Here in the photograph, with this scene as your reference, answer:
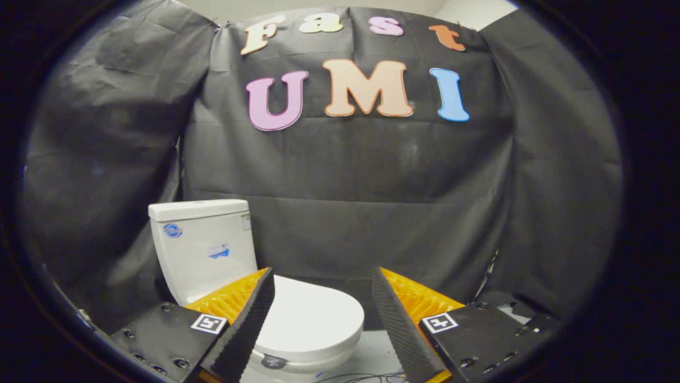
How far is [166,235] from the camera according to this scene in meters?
0.365

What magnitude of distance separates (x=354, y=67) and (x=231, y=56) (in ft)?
2.282

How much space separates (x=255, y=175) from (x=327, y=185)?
0.315 m

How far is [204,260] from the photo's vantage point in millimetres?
459

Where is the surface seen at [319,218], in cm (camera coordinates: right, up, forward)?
(-7.9, -11.9, 77.8)

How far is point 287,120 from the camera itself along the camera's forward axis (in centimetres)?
76.9

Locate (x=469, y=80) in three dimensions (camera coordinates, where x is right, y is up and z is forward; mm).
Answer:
(581, 556, 633)

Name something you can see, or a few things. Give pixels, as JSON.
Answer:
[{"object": "lid", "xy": [308, 316]}, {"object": "small dark round button", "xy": [274, 362]}]

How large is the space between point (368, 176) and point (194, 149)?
84.0cm

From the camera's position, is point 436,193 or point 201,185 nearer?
point 436,193

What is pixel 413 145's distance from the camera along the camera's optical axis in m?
0.708

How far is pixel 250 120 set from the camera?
0.800 meters

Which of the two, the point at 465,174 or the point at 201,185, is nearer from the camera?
the point at 465,174

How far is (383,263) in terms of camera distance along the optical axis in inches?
29.89

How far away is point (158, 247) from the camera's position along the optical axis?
0.372m

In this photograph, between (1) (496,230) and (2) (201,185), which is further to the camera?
(2) (201,185)

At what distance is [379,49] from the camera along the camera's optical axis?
2.193 feet

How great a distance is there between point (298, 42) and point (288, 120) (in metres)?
0.489
